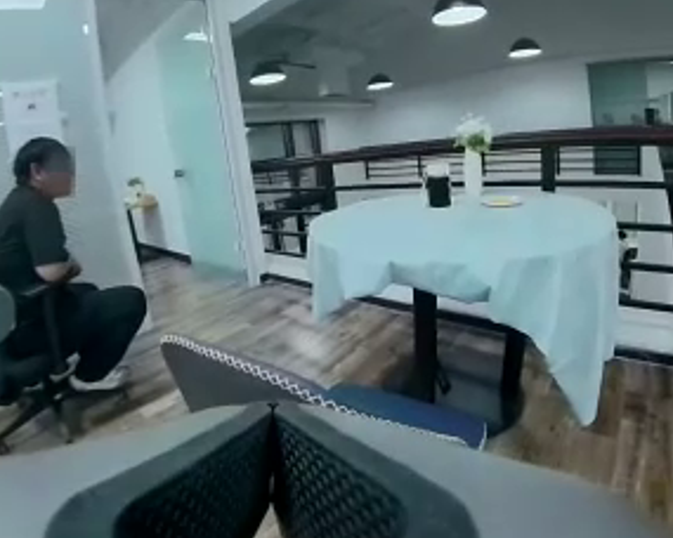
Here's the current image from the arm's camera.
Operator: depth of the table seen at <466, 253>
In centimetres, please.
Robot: 79 cm or so.
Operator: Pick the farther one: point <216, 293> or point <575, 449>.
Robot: Point <216, 293> lies farther out.
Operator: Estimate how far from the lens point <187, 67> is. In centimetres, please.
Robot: Somewhere near 245 cm.
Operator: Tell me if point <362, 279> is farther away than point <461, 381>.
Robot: No.
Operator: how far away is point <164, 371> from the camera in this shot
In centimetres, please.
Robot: About 173 cm from the camera.
